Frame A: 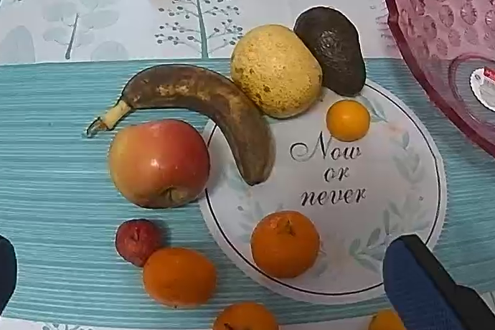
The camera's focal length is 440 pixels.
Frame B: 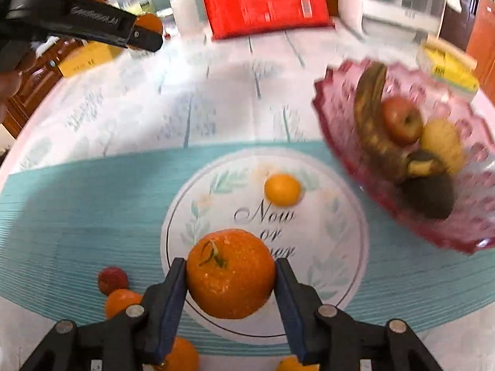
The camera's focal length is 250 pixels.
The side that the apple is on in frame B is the right.
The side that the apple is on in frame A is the left.
